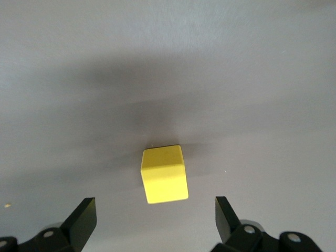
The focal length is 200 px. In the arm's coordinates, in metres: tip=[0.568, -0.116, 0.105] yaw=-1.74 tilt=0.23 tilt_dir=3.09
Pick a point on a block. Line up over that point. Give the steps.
Block: pixel (164, 173)
Going straight down, the gripper lands at: (157, 142)
Gap right in the image ≈ 0.007 m
Gap up in the image ≈ -0.017 m
Image right, in the arm's axes = (cos(yaw), sin(yaw)) = (cos(-1.74), sin(-1.74)) = (-0.168, -0.986)
Image up, in the arm's axes = (-sin(yaw), cos(yaw)) = (0.986, -0.168)
Move = gap right × image right + gap up × image up = 0.007 × (-0.168, -0.986) + (-0.017) × (0.986, -0.168) = (-0.018, -0.004) m
Target = tip + move = (0.568, -0.116) + (-0.018, -0.004) = (0.550, -0.120) m
Distance to move = √((-0.018)² + (-0.004)²) = 0.018 m
Lined up before the move (within 0.02 m)? 0.018 < 0.02, so yes
